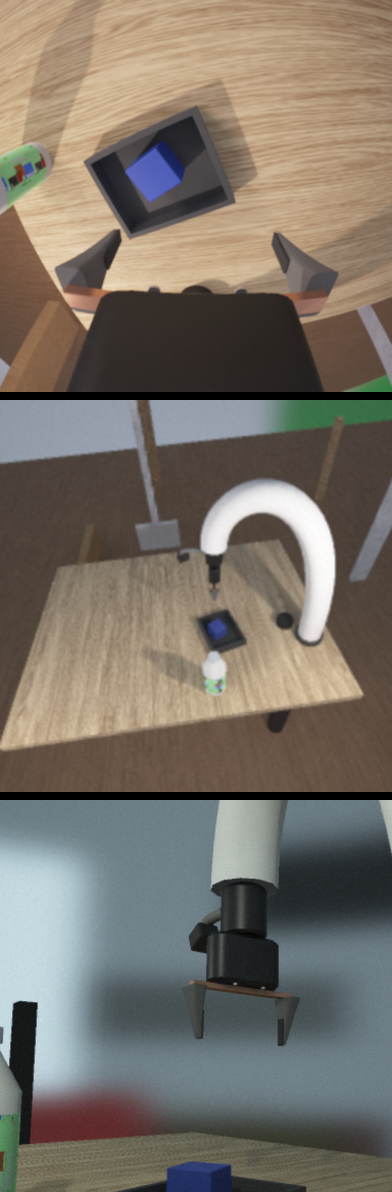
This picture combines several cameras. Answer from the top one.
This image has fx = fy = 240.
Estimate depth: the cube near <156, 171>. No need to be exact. Roughly 26 cm.
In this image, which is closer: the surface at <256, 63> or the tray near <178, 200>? The surface at <256, 63> is nearer.
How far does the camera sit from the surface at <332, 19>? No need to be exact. Roughly 21 cm from the viewpoint.
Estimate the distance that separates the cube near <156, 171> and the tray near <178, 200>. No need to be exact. Somewhere around 7 cm.
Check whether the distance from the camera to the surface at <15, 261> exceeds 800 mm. Yes.
